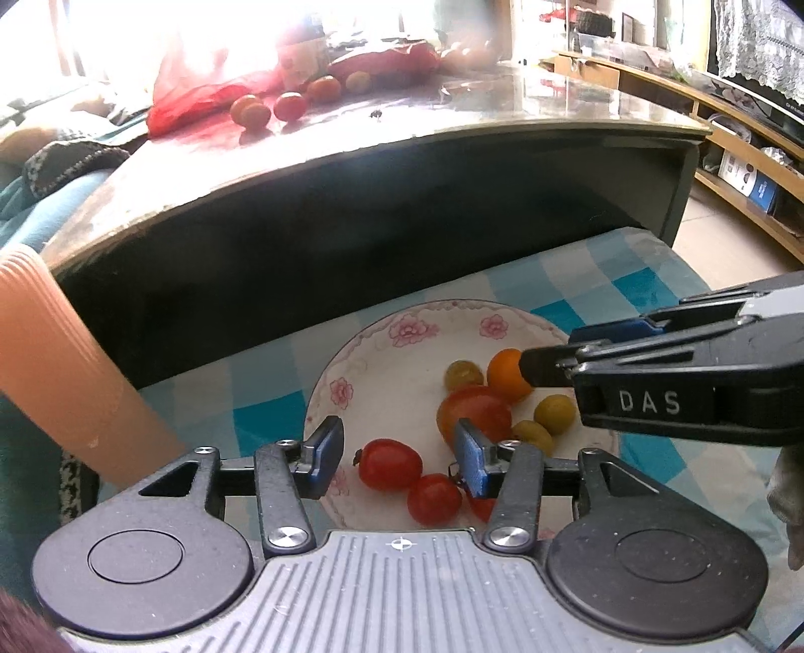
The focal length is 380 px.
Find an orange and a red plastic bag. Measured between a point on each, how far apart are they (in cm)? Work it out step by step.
Orange: pixel (503, 377), depth ≈ 21.3 cm
Red plastic bag: pixel (199, 80), depth ≈ 41.9 cm
Gap in the image plane ≈ 56.7 cm
Depth gap = 41.9 - 21.3 = 20.6 cm
Distance = sqrt(gap in the image plane^2 + depth gap^2) = sqrt(56.7^2 + 20.6^2) = 60.3 cm
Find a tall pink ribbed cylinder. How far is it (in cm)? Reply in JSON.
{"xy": [85, 409], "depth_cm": 12.8}
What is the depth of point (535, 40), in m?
1.474
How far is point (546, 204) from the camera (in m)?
0.276
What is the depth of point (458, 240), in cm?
27.5
